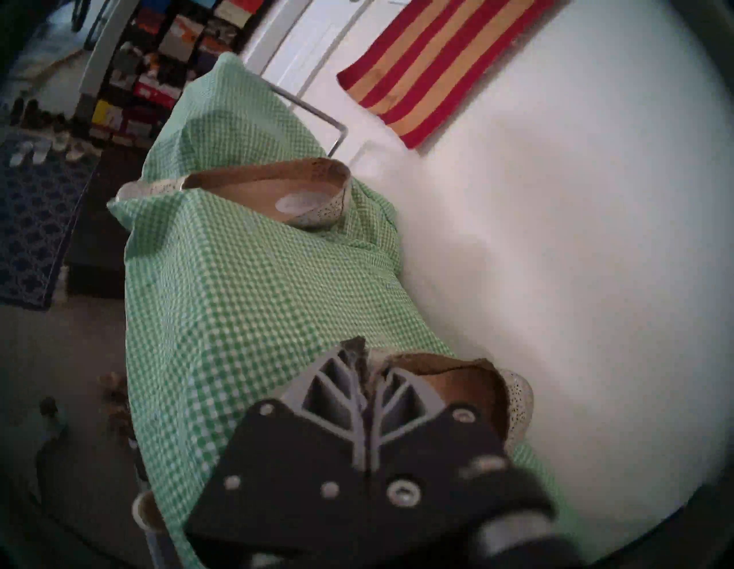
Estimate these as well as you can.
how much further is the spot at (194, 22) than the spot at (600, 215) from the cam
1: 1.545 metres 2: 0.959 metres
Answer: 2
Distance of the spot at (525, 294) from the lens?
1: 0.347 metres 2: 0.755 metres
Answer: 1
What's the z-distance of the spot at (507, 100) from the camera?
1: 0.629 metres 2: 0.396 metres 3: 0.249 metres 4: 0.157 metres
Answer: 2
